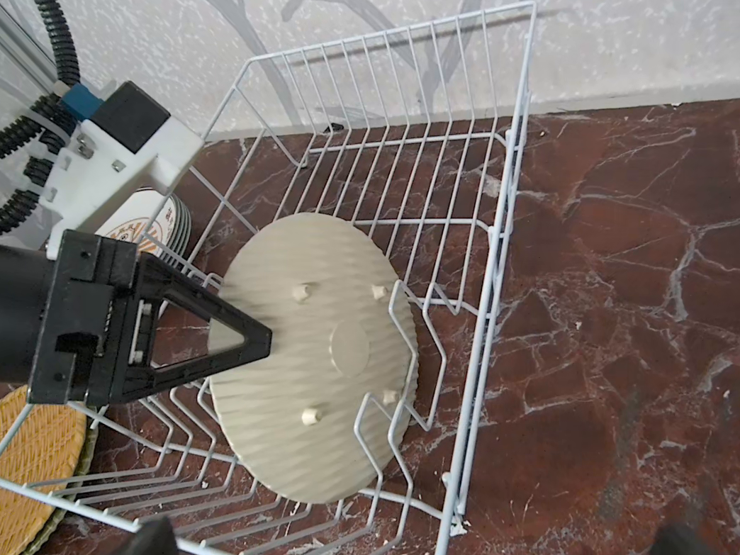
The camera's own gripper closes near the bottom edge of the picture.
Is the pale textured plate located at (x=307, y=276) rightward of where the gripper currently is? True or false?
False.
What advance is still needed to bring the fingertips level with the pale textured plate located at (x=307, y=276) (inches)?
8.4 inches.
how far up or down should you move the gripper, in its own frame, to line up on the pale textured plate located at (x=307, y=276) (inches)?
2.1 inches down.
